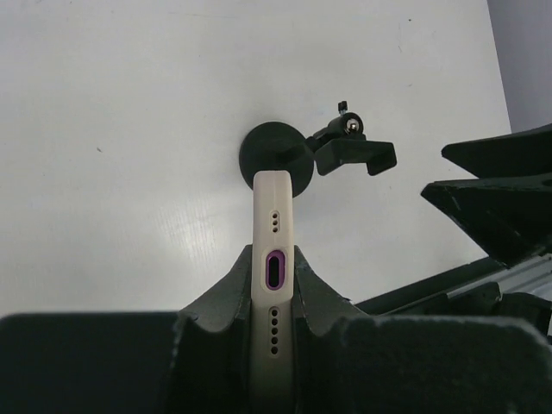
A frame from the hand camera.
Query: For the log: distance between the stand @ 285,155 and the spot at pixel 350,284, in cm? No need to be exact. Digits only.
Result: 22
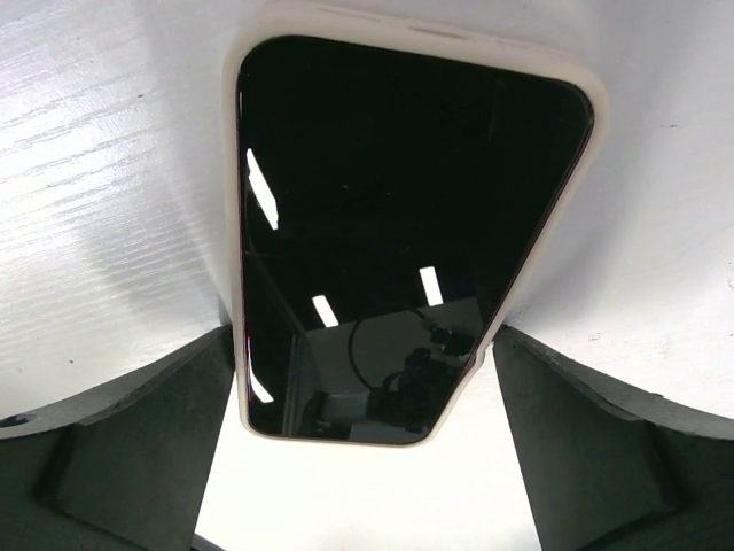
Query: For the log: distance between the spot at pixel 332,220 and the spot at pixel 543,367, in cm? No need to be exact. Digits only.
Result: 6
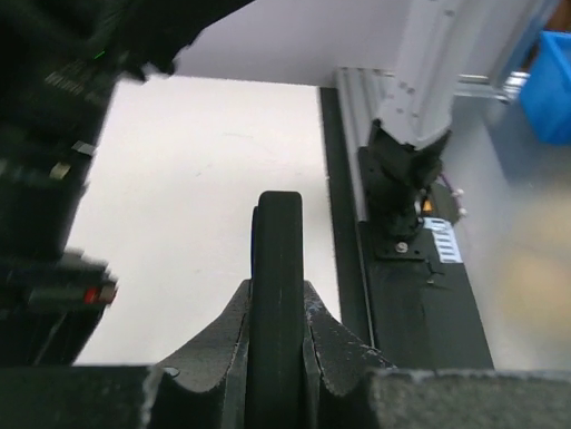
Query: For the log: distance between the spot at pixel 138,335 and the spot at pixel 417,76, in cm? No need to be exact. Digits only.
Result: 39
